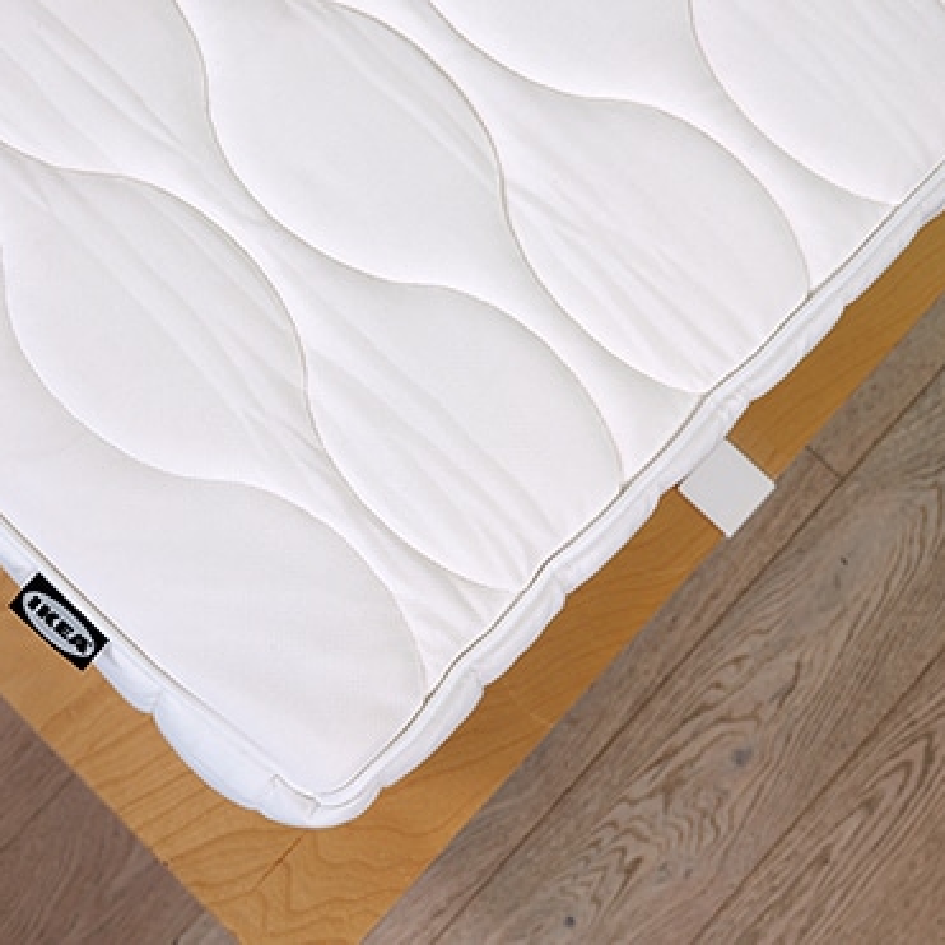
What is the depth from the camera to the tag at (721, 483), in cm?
86.1
